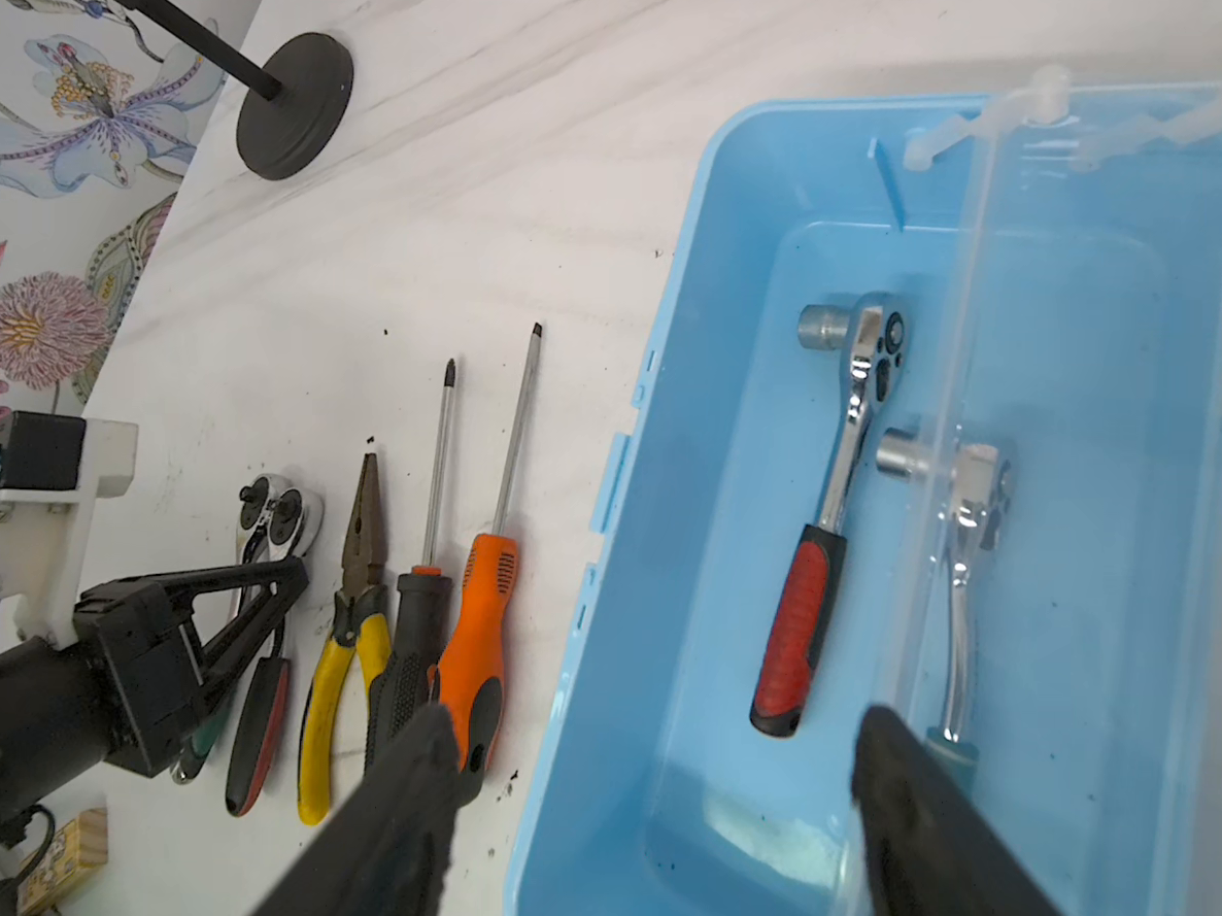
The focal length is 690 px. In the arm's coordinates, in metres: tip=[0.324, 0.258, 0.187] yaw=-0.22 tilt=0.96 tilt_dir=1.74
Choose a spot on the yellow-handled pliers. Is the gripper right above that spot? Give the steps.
Yellow-handled pliers: pixel (362, 633)
Going straight down, the gripper lands at: (879, 696)
Error right in the image ≈ -0.240 m
Error up in the image ≈ 0.023 m
Image right, in the arm's axes = (cos(yaw), sin(yaw)) = (cos(-0.22), sin(-0.22)) = (0.976, -0.218)
Image up, in the arm's axes = (-sin(yaw), cos(yaw)) = (0.218, 0.976)
Move = error right · image right + error up · image up = -0.240 · (0.976, -0.218) + 0.023 · (0.218, 0.976) = (-0.229, 0.075) m
New position = tip + move = (0.324, 0.258) + (-0.229, 0.075) = (0.095, 0.333) m
Distance to move = √((-0.229)² + 0.075²) = 0.241 m
Lined up (within 0.02 m)? 0.241 ≥ 0.02, so no
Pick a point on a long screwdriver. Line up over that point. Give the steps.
Long screwdriver: pixel (472, 658)
Going straight down, the gripper lands at: (879, 696)
Error right in the image ≈ -0.161 m
Error up in the image ≈ 0.012 m
Image right, in the arm's axes = (cos(yaw), sin(yaw)) = (cos(-0.22), sin(-0.22)) = (0.976, -0.218)
Image up, in the arm's axes = (-sin(yaw), cos(yaw)) = (0.218, 0.976)
Move = error right · image right + error up · image up = -0.161 · (0.976, -0.218) + 0.012 · (0.218, 0.976) = (-0.155, 0.047) m
New position = tip + move = (0.324, 0.258) + (-0.155, 0.047) = (0.169, 0.305) m
Distance to move = √((-0.155)² + 0.047²) = 0.162 m
Lined up before the move (within 0.02 m)? 0.162 ≥ 0.02, so no
